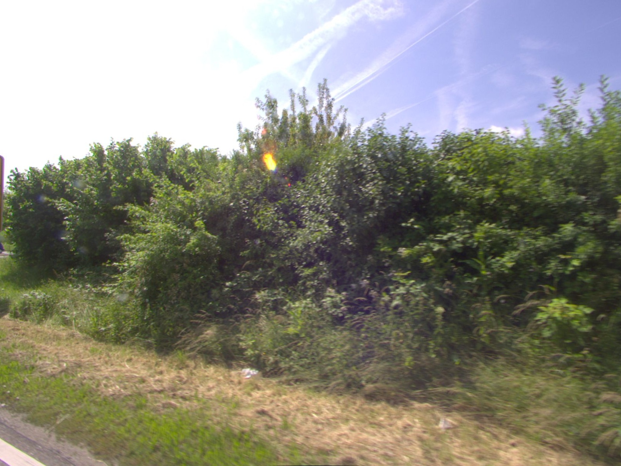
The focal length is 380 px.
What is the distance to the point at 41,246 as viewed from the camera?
1483 cm

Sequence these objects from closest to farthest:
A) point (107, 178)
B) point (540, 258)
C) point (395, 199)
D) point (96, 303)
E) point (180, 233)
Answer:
point (540, 258)
point (395, 199)
point (180, 233)
point (96, 303)
point (107, 178)

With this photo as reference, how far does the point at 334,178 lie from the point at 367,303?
80.6 inches

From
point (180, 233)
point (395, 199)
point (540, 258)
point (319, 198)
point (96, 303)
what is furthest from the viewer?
point (96, 303)

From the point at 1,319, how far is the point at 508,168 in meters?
11.9

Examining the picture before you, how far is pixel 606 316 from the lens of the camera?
15.1 feet

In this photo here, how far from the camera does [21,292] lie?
11868 millimetres

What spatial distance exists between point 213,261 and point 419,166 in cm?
436

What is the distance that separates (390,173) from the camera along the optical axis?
21.7 ft

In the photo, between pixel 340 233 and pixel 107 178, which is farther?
pixel 107 178

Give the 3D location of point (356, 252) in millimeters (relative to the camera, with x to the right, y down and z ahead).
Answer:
(773, 313, 6439)

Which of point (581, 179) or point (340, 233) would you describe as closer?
point (581, 179)

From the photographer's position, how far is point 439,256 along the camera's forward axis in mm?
5761

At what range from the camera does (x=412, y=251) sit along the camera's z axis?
6114mm

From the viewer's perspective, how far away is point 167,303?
7.53 metres

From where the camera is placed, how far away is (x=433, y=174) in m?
6.40

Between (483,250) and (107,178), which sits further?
(107,178)

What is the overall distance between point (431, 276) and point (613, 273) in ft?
7.16

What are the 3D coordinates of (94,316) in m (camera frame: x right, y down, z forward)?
(-4.44, 1.65, 7.85)

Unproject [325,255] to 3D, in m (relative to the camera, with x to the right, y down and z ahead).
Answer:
(0.28, 0.42, 7.43)

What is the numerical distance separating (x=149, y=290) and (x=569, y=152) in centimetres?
755

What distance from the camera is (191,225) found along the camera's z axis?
849 centimetres

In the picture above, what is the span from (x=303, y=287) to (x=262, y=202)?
226 centimetres
